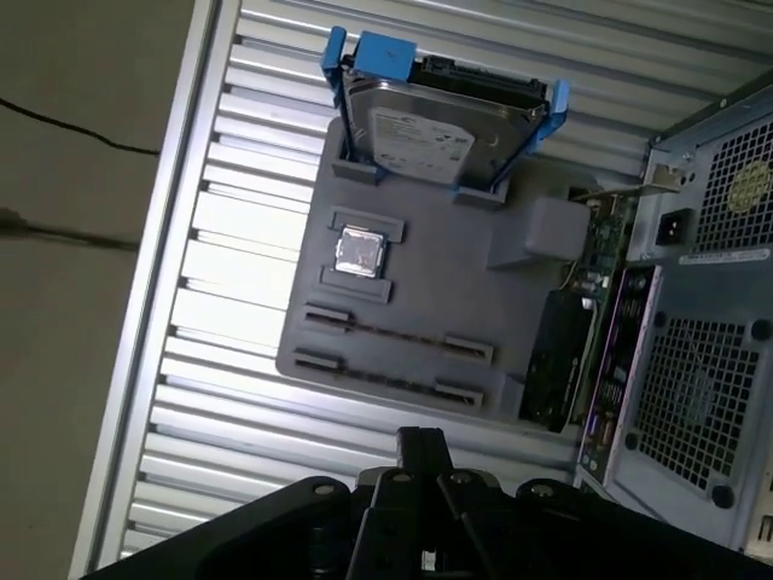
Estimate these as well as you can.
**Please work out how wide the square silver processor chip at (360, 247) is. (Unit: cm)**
3.5 cm

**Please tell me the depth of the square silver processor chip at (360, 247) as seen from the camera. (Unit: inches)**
14.1 in

